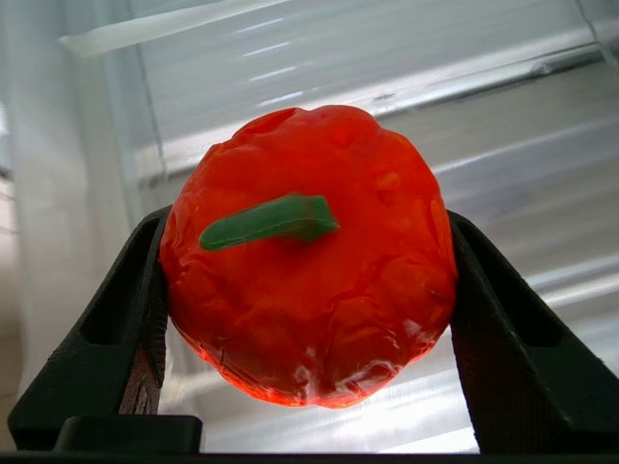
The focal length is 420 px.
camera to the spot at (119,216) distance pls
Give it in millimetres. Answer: Roughly 268 millimetres.
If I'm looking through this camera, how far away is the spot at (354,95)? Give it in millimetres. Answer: Roughly 343 millimetres.
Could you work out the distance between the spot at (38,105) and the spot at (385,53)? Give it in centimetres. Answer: Roughly 26 centimetres.
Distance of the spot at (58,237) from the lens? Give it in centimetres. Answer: Roughly 23 centimetres.
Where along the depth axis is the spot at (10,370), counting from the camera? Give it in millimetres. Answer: Roughly 1068 millimetres.
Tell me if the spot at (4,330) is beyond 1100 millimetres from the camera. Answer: No.
